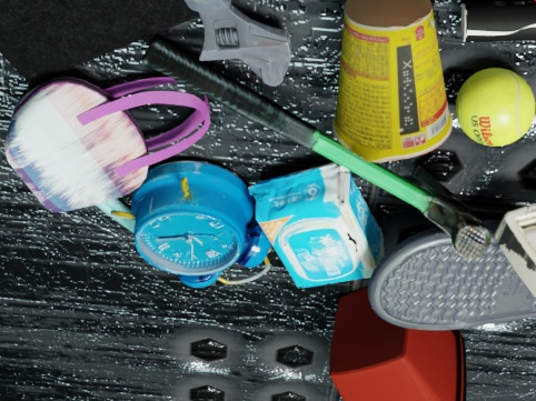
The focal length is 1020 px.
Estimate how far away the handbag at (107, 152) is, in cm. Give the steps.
Opposite edges: (6, 138), (207, 132)
Physical span ≈ 17.6 cm
Span in pixels = √((207 − 6)² + (138 − 132)²) = 201 px
Depth = focal length × physical span / span in pixels = 1020 × 17.6 / 201 = 89.3 cm
